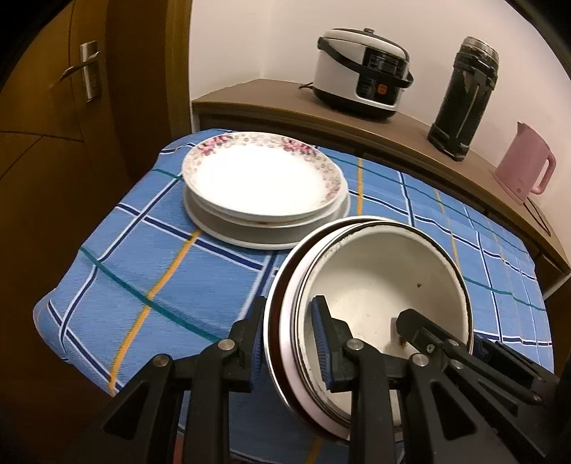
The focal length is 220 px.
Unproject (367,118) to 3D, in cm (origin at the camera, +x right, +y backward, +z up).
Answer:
(17.7, -40.6, 28.4)

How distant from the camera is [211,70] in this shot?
37.4cm

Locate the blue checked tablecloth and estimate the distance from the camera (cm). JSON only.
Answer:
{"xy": [143, 257], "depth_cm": 17.8}

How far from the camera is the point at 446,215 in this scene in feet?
0.964

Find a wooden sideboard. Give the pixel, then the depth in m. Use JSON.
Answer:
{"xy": [271, 95], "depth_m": 0.430}

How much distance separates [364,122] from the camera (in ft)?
1.250

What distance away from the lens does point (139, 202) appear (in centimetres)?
22.2

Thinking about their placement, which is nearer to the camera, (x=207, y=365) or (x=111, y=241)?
(x=207, y=365)

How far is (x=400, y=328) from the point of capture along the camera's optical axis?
124 mm

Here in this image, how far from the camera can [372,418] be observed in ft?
0.137

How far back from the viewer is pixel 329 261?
10.8 cm

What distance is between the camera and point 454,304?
104 mm

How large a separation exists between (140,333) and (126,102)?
19.52 inches

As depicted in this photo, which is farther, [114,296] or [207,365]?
[114,296]

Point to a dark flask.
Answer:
(464,95)

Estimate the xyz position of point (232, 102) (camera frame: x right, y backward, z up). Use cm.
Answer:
(-11.2, -36.7, 29.0)

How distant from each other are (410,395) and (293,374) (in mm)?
45

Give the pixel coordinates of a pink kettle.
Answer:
(525, 164)

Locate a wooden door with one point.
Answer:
(71,107)

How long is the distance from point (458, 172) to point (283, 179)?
0.362 metres

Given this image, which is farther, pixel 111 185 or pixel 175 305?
pixel 111 185

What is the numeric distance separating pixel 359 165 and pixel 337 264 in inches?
10.73

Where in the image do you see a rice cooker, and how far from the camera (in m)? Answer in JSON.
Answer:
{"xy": [359, 68], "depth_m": 0.301}
